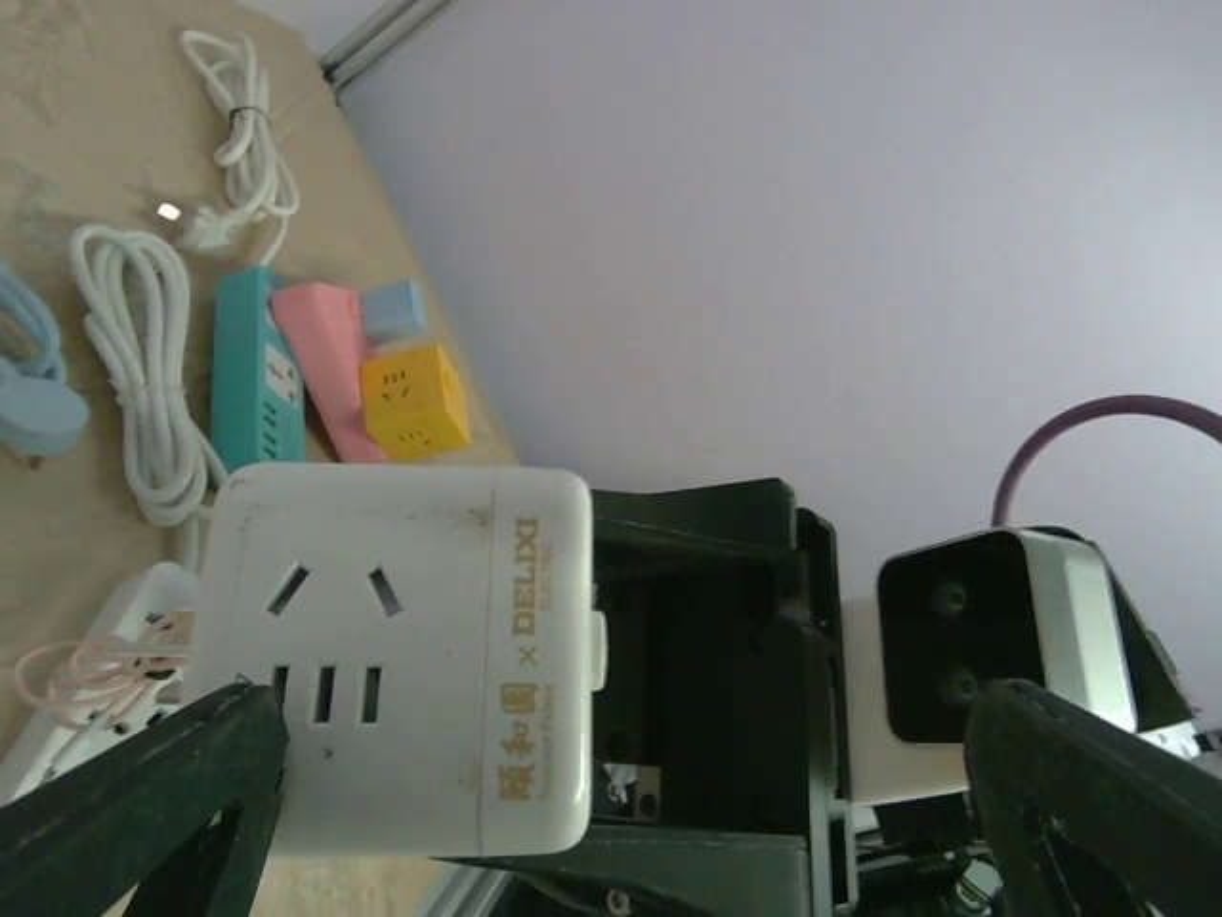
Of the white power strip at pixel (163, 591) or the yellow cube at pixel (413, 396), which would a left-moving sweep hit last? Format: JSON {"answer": "the white power strip"}
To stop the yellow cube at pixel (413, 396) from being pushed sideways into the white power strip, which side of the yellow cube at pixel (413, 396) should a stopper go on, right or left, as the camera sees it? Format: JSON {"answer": "left"}
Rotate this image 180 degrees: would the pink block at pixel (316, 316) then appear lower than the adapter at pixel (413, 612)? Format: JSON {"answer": "yes"}
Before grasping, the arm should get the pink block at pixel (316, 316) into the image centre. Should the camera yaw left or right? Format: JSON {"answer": "left"}
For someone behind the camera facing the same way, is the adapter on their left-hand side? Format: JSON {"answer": "yes"}
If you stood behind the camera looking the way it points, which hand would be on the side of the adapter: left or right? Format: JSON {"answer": "left"}
